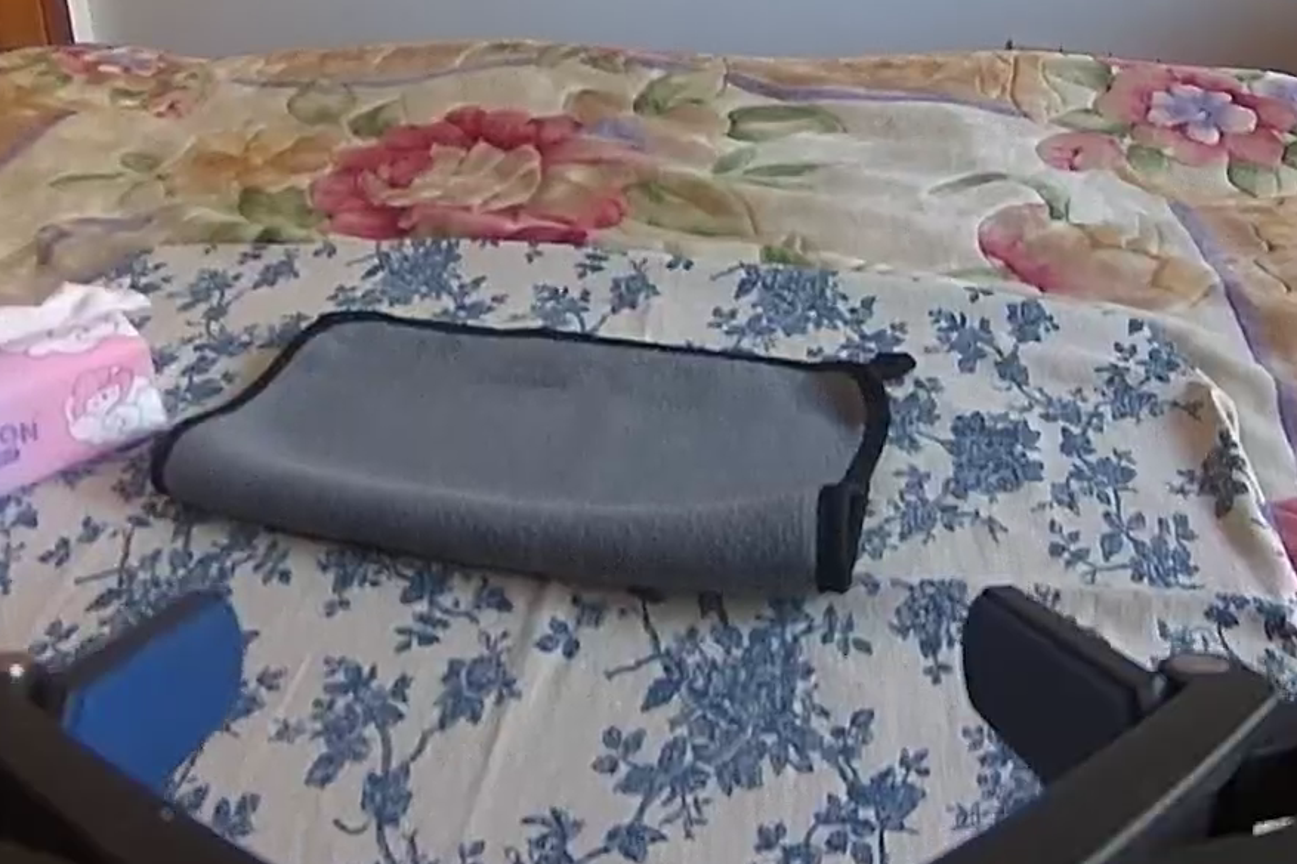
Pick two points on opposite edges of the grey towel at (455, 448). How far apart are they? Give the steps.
True size: about 29.8 cm
Opposite edges: (177, 427), (869, 480)
Apparent size = sqrt((869 - 177)^2 + (480 - 427)^2) = 694 px
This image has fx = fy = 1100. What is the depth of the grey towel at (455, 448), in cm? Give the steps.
Depth = focal length * true size / apparent size = 1100 * 29.8 / 694 = 47.2 cm
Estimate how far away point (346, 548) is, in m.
0.43
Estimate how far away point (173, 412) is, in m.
0.52
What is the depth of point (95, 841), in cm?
6.1
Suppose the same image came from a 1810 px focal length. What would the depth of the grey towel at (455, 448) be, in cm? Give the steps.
Depth = focal length * true size / apparent size = 1810 * 29.8 / 694 = 77.7 cm
